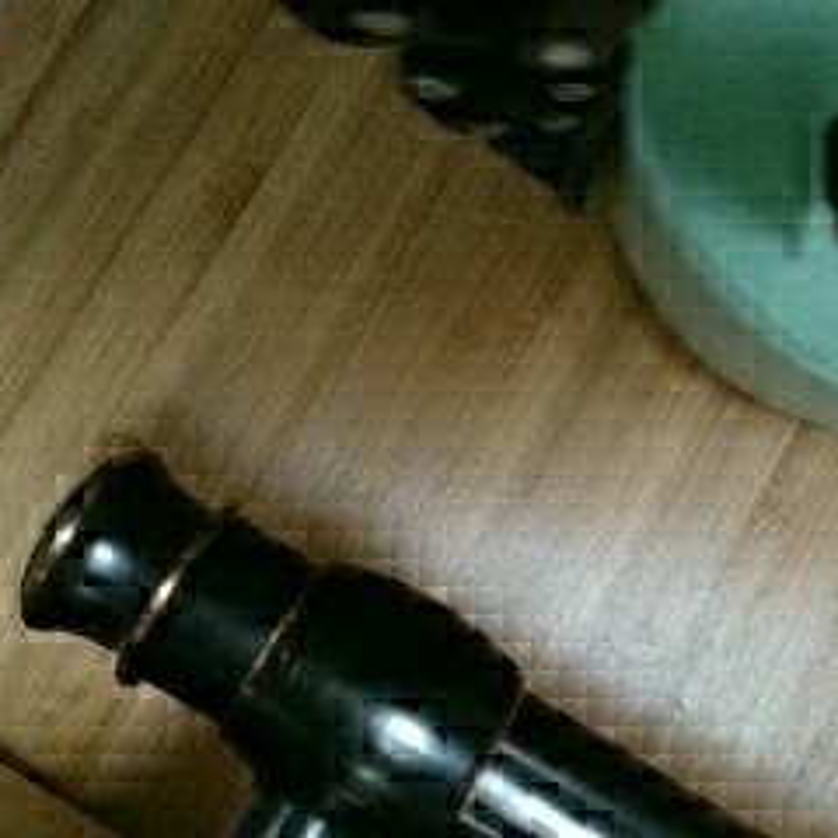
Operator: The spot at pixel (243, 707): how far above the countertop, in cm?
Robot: 7.4
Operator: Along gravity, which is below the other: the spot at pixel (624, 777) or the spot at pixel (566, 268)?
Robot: spot at pixel (566, 268)
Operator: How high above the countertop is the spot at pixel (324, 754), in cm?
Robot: 7.5
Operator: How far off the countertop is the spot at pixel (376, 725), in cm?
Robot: 7.6
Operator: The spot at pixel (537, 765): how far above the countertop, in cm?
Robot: 7.2
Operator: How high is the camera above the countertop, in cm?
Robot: 19.9
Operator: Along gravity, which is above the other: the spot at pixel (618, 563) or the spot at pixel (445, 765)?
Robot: spot at pixel (445, 765)
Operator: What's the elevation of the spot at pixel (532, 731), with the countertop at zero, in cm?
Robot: 7.1
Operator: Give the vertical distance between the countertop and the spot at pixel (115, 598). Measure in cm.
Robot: 7.4
